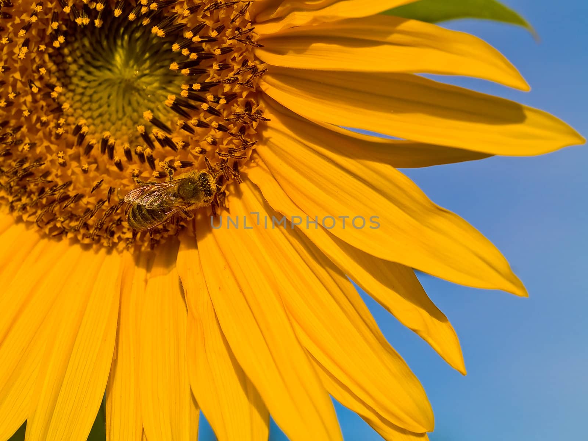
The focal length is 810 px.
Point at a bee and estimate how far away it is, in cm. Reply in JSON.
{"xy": [169, 198], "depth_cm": 12.1}
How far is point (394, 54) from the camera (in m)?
0.10
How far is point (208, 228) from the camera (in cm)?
12.7
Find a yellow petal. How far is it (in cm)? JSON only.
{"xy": [420, 110], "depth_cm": 10.5}
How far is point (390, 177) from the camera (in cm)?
10.9
